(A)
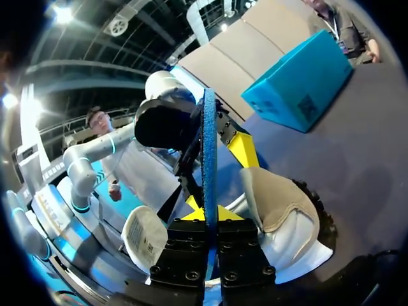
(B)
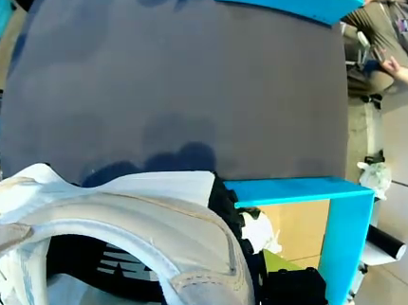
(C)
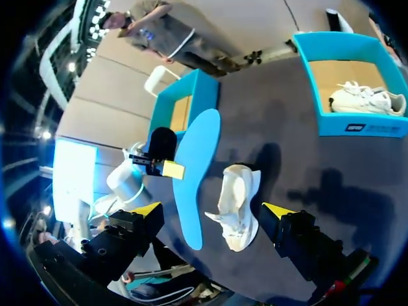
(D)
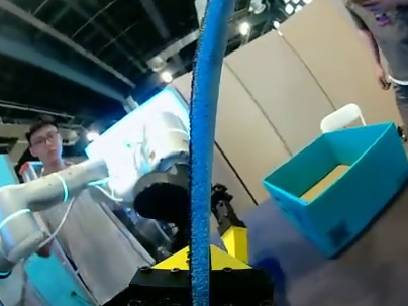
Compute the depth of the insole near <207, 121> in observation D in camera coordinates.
Roughly 6.3 centimetres.

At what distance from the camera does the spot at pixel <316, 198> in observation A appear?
About 7.9 centimetres.

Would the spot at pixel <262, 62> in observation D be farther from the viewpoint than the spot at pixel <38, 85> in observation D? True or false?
false

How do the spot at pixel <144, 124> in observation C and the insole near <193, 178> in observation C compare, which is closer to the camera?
It's the insole near <193, 178> in observation C.

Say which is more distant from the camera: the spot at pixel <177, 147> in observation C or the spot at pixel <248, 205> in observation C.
The spot at pixel <177, 147> in observation C, by depth.

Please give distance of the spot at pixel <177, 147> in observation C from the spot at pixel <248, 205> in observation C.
The distance is about 48.7 centimetres.

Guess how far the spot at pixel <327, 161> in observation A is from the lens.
The depth is 15.0 centimetres.

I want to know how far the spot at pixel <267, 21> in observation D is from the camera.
I'd estimate 498.7 centimetres.

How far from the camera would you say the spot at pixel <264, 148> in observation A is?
Roughly 35.6 centimetres.

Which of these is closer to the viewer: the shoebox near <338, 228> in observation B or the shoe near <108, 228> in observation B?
The shoe.

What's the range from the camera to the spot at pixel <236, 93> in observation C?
52.5 centimetres, roughly.

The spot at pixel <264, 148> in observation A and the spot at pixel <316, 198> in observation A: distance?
That's roughly 29.0 centimetres.

